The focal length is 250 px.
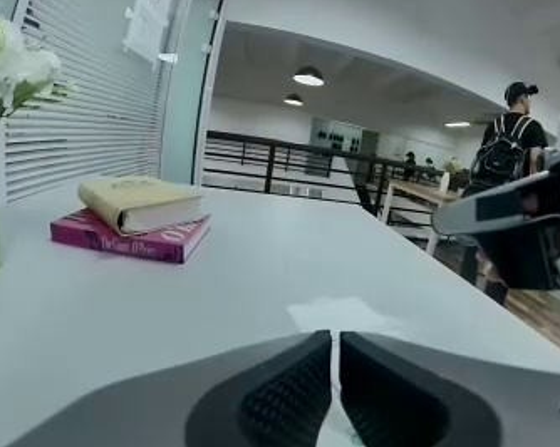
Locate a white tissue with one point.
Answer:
(341, 317)

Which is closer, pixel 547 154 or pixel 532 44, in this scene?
pixel 547 154

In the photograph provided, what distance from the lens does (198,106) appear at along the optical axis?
7.320 feet

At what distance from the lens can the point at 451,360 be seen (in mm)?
61

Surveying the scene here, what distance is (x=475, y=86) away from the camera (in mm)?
2367

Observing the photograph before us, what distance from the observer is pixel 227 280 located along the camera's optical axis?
35.0 centimetres

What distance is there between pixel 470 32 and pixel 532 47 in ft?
4.49

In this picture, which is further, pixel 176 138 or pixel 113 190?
pixel 176 138

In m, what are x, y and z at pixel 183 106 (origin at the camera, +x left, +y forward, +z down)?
(0.767, 1.840, -0.884)

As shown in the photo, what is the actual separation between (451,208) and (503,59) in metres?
4.17

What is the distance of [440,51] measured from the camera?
2.23m

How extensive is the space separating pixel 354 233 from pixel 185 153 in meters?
1.91

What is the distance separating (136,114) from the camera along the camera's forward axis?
3.611 ft

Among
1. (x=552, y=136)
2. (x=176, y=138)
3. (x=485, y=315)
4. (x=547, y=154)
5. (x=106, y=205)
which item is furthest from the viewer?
(x=552, y=136)

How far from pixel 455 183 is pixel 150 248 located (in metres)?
2.87

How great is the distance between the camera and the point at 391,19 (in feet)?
6.98

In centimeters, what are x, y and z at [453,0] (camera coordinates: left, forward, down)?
(-200.1, 198.1, -279.3)

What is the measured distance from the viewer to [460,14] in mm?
2042
